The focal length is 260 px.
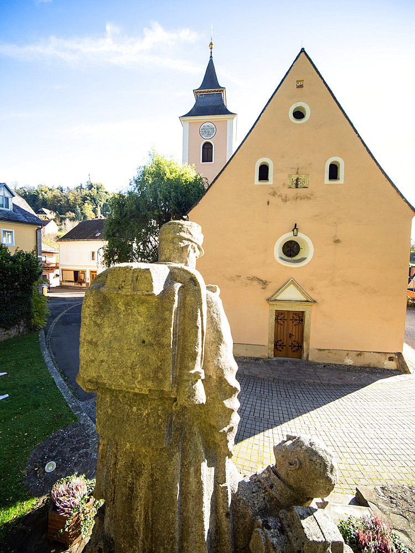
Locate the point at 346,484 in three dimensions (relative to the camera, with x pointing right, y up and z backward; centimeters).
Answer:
(249, -375, -474)

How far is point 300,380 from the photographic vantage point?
29.9 feet

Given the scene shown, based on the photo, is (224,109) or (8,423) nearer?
(8,423)

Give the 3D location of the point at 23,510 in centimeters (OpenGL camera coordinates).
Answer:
(-261, -333, -374)

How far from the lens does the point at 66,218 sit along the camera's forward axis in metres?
56.6

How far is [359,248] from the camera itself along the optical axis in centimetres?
1027

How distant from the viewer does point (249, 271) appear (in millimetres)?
10945

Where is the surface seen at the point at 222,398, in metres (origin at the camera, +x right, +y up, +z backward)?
(0.11, -0.95, -2.04)

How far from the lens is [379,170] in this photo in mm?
10102

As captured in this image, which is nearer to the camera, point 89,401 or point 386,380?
point 89,401

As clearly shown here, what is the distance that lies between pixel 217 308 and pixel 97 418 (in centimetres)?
126

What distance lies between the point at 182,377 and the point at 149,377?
227 millimetres

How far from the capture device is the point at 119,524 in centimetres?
207

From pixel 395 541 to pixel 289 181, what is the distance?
34.2ft

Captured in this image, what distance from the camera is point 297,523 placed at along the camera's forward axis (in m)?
2.12

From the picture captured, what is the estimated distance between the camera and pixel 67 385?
8164 mm

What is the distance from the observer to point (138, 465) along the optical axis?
2.02 meters

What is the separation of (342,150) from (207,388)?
11.5m

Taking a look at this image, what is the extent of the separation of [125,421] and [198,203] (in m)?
10.2

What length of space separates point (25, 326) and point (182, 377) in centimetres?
1499

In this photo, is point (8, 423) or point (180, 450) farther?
point (8, 423)

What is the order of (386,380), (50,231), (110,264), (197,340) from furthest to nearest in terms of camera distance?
(50,231)
(110,264)
(386,380)
(197,340)

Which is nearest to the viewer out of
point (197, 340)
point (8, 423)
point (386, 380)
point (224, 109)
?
point (197, 340)
